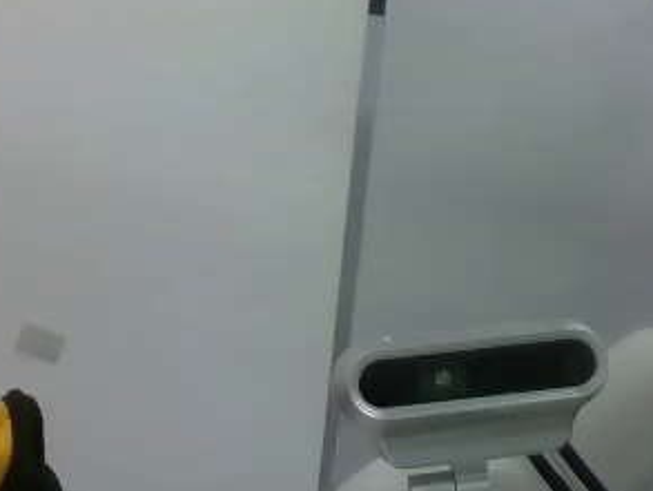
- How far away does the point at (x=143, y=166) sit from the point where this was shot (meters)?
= 0.896
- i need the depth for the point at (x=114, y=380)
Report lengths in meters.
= 0.897
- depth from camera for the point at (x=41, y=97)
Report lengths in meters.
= 0.885
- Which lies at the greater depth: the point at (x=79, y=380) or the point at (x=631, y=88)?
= point at (x=631, y=88)
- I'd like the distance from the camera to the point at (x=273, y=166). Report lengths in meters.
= 0.910
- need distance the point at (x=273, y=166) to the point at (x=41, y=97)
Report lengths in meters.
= 0.158
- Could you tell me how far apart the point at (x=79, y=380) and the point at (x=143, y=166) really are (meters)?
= 0.148
